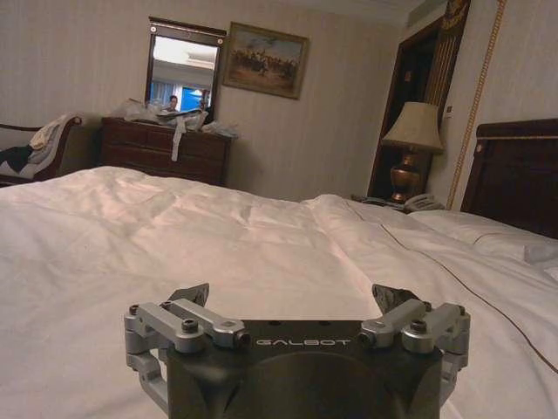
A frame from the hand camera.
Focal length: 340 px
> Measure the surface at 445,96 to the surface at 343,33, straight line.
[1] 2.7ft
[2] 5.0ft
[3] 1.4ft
2
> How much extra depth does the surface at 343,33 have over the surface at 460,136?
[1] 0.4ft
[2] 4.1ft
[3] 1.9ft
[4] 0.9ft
2
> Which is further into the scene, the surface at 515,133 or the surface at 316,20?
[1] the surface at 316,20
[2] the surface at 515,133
1
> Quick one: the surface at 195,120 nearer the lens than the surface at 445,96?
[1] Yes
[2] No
2
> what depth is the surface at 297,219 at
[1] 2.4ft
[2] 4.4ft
2
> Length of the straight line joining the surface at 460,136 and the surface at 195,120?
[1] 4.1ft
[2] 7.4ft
2
